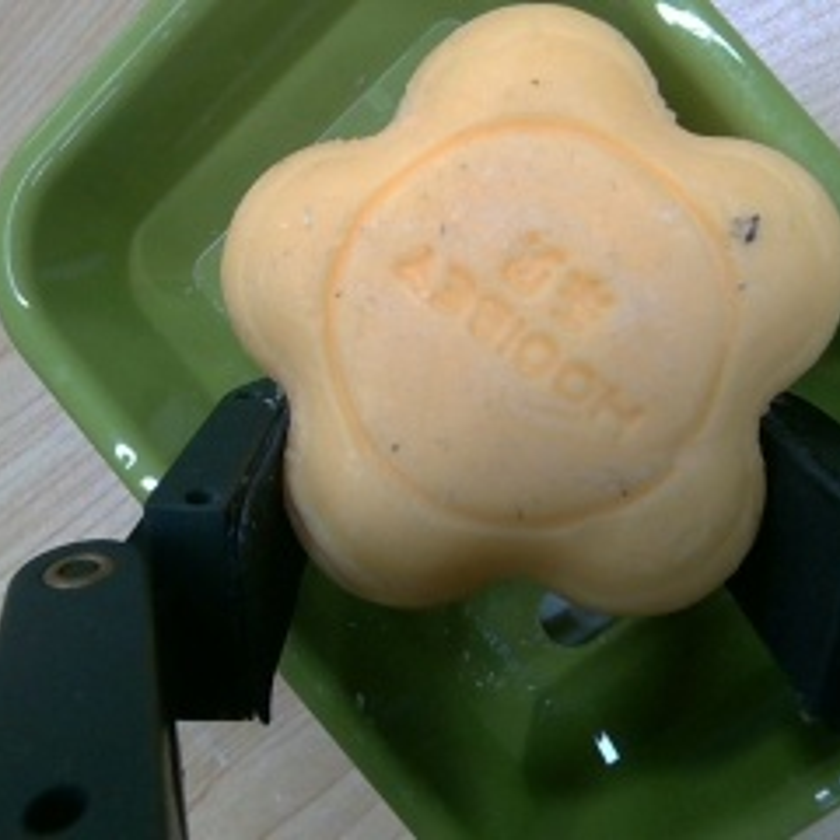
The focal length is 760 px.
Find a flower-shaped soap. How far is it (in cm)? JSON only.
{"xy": [537, 274], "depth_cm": 6.2}
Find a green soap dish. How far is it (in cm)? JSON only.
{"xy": [628, 736], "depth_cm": 11.9}
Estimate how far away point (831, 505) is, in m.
0.07
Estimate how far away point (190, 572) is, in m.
0.07
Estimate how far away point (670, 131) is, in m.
0.07
